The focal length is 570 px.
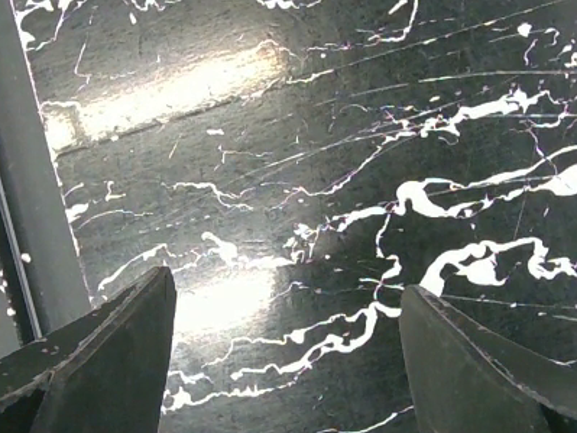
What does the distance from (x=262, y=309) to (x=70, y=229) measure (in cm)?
11.2

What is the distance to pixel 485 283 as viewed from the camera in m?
0.281

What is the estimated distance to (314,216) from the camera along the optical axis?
291mm

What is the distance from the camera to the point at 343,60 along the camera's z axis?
29.3 centimetres

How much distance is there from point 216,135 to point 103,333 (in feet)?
0.674

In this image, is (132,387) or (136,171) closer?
(132,387)

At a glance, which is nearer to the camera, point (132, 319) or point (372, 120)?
point (132, 319)

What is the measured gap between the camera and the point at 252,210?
0.294 metres

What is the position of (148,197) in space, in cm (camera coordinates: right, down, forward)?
(-7.4, -1.0, 30.0)

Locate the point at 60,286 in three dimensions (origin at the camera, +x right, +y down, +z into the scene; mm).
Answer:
(-125, 38, 308)

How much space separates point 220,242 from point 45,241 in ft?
0.323

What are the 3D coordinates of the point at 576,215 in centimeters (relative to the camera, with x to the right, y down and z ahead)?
(14.2, -0.1, 27.9)

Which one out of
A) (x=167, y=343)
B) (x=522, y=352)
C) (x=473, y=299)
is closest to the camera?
(x=522, y=352)

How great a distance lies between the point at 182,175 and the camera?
29.8 centimetres

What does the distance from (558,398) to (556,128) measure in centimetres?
24.1

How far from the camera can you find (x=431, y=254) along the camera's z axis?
0.284 meters

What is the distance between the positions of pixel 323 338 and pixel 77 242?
140 mm

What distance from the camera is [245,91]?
0.297 m

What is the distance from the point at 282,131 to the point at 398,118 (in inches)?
2.34

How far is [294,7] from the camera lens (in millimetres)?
297

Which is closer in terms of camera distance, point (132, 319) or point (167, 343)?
point (132, 319)

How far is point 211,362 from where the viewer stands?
0.959ft

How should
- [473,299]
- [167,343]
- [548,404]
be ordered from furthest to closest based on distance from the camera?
[473,299]
[167,343]
[548,404]
